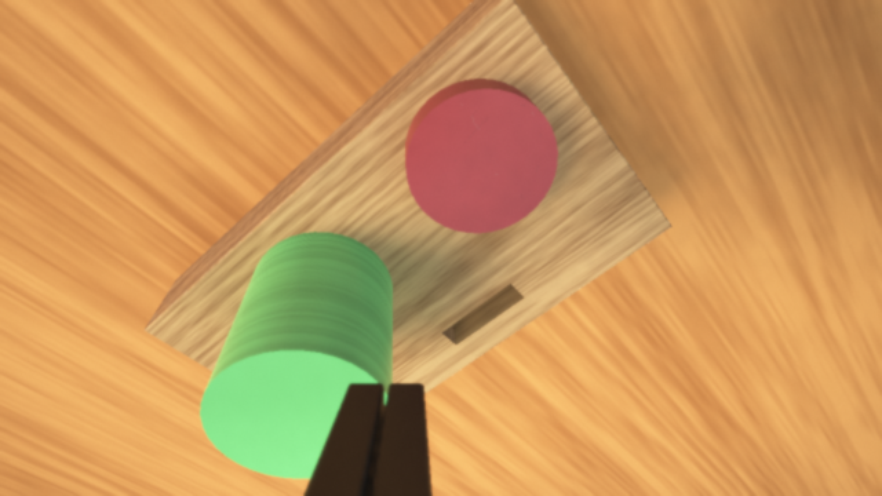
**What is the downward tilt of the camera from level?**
58 degrees

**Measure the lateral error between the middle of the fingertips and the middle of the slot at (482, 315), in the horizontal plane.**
1.9 inches

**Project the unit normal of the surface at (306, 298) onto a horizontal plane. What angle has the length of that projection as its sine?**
90 degrees

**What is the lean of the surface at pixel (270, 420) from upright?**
90 degrees

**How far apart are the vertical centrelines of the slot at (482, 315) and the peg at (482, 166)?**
2.5 inches

